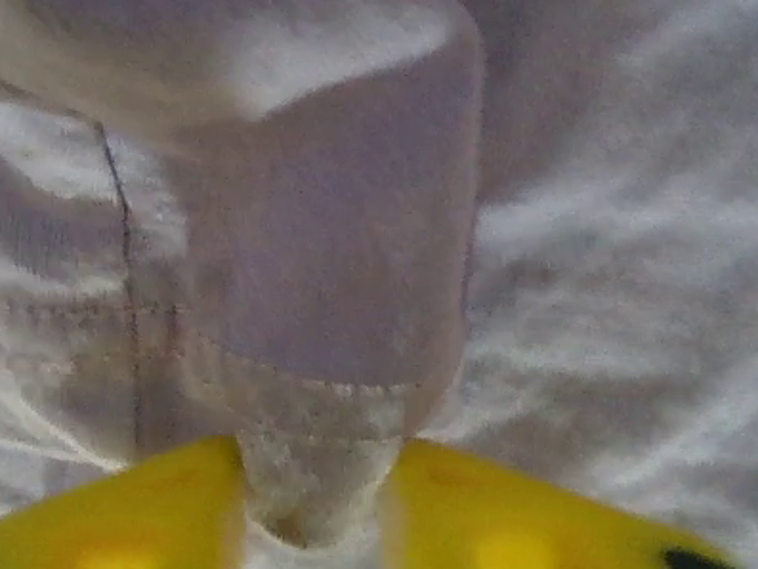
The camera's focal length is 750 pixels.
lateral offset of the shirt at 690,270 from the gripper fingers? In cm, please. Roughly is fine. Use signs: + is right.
4

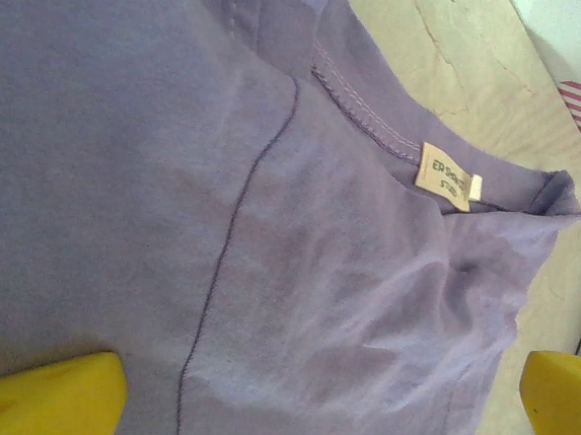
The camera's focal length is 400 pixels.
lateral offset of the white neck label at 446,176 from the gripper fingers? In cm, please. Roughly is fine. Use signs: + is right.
5

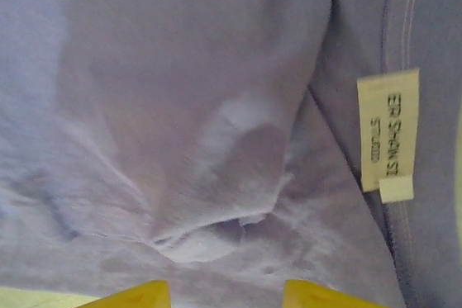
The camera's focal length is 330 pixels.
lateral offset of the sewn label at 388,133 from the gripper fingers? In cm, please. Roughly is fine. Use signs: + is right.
5

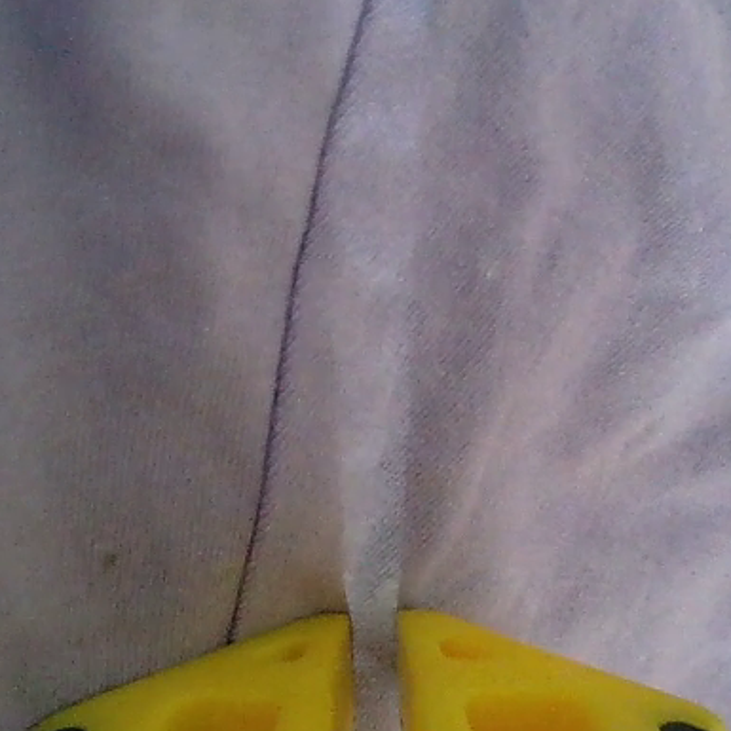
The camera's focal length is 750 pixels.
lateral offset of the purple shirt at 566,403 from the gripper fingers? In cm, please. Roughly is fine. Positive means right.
3

